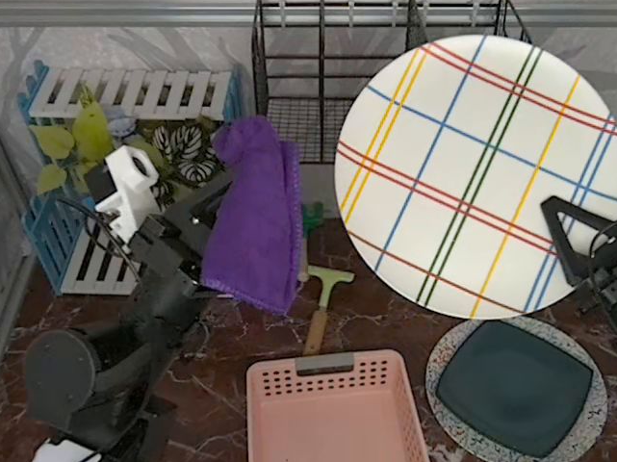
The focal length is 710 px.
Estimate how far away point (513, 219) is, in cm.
61.4
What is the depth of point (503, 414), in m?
0.956
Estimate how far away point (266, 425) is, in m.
0.973
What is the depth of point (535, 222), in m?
0.618
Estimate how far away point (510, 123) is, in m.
0.626
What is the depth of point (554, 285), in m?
0.602
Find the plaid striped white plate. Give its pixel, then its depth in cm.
(454, 151), 62.4 cm
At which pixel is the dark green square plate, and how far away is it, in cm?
(514, 388), 97.8 cm
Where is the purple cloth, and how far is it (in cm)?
(253, 245), 51.0 cm
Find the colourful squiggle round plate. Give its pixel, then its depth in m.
(507, 393), 0.975 m
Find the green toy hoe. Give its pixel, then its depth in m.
(320, 320), 1.064 m
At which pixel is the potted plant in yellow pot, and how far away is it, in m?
(180, 142), 0.945 m
